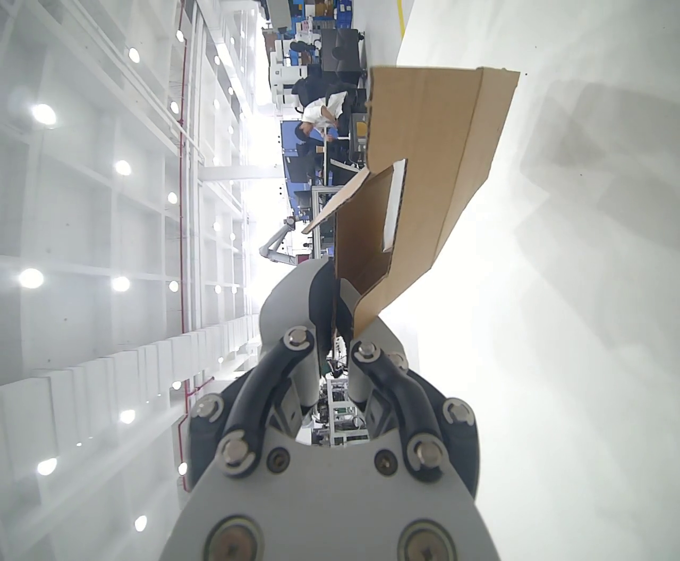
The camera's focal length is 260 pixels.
If I'm looking through this camera, how far away is pixel (x=92, y=264) (feet)? No need to be exact. Reply in plain English.
=> It's roughly 13 feet from the lens.
Do you think pixel (x=220, y=163) or pixel (x=124, y=283) is closer to the camera? Reply in plain English.
=> I'd say pixel (x=124, y=283).
Determine whether pixel (x=240, y=173) is positioned at a distance of less than 30 feet from the camera. Yes or no?
=> Yes.
For this image, determine the depth of pixel (x=76, y=182). [feet] No need to be exact. Reply in plain English.
=> Maybe 12 feet.
Estimate depth: pixel (x=232, y=100). [feet] No need to be exact. Reply in plain English.
=> Somewhere near 21 feet.
What's the z-distance of pixel (x=262, y=66) from the camera (feet)? No need to be exact. Reply in plain English.
=> About 20 feet from the camera.
How long would a straight line from pixel (x=262, y=66) to pixel (x=76, y=182) be (feet)? No need to be exact. Reply in plain English.
=> 17 feet or so.
